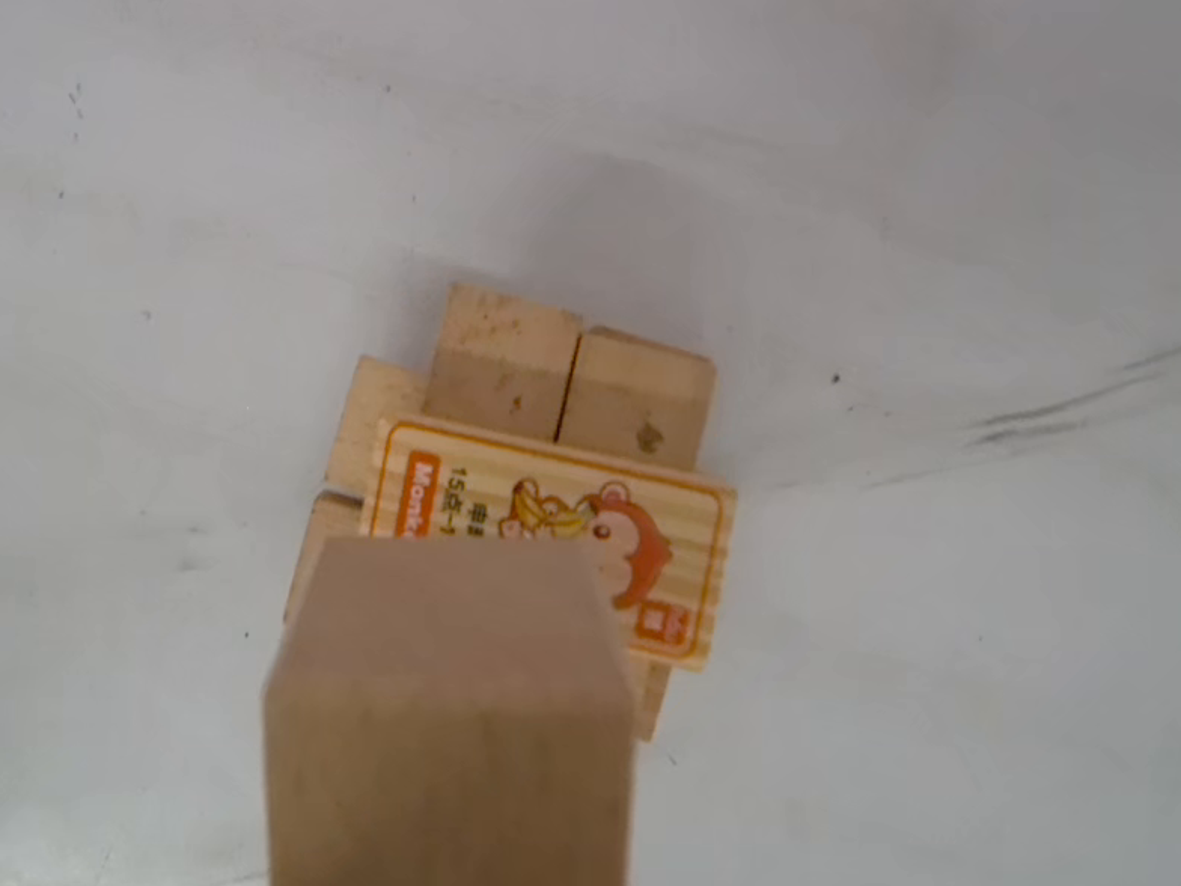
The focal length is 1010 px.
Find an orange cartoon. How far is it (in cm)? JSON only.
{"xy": [648, 549], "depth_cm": 16.2}
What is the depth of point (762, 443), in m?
0.220
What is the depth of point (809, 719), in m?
0.221
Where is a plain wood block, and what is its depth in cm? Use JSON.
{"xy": [448, 699], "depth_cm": 7.9}
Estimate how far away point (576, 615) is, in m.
0.091
